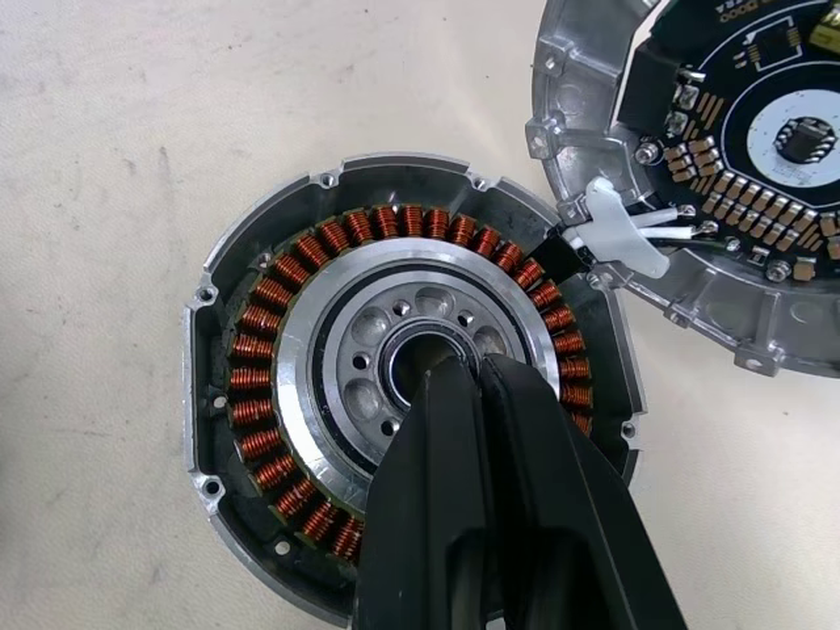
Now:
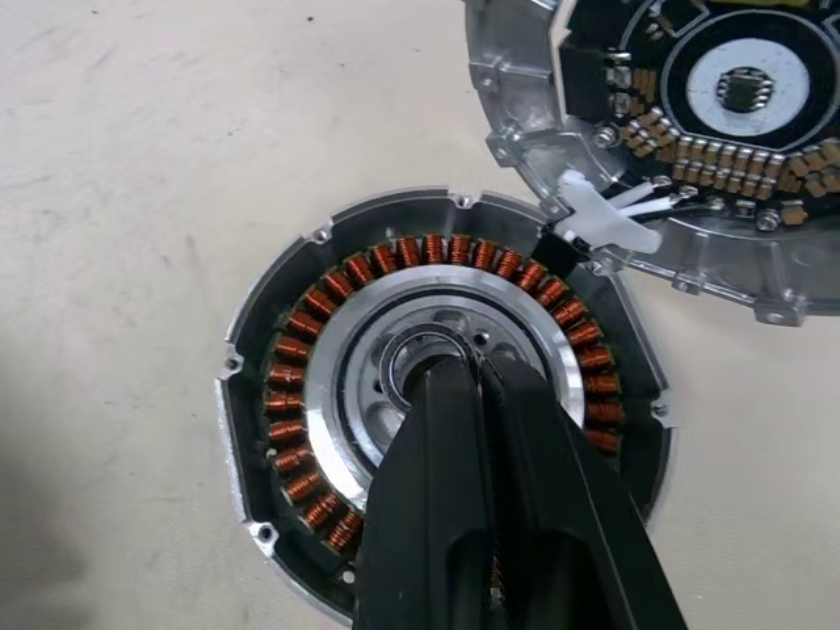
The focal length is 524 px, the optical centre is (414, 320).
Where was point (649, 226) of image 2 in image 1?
[662, 251]
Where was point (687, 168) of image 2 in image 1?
[718, 203]
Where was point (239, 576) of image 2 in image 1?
[155, 531]
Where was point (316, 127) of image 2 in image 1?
[327, 68]
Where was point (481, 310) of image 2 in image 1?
[475, 296]
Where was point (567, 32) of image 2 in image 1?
[648, 36]
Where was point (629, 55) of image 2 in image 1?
[703, 77]
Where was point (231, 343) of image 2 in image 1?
[208, 271]
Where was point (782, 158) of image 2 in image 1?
[814, 215]
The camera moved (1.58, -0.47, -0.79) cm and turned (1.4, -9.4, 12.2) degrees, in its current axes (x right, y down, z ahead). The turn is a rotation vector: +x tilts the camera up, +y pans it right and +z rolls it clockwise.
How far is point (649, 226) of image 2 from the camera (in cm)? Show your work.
Match in image 1: (662, 251)
Lens distortion: small
With the camera's turn undone = (662, 251) rotated by (-1.4, 9.4, -12.2) degrees = (753, 193)
Parallax in x = 753 - 649 = 104 px
Pixels from centre = 753 - 414 = 339 px
Depth = (focal length * move right - pixels from centre * move ahead) / parallax = (524 * 1.58 - 339 * (-0.79)) / 104 = (827.92 - (-267.81)) / 104 = 1095.73 / 104 = 10.5 cm
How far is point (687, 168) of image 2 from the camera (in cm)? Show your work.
Match in image 1: (718, 203)
Lens distortion: small
With the camera's turn undone = (718, 203) rotated by (-1.4, 9.4, -12.2) degrees = (807, 126)
Parallax in x = 807 - 687 = 120 px
Pixels from centre = 807 - 414 = 393 px
Depth = (focal length * move right - pixels from centre * move ahead) / parallax = (524 * 1.58 - 393 * (-0.79)) / 120 = (827.92 - (-310.47)) / 120 = 1138.39 / 120 = 9.5 cm
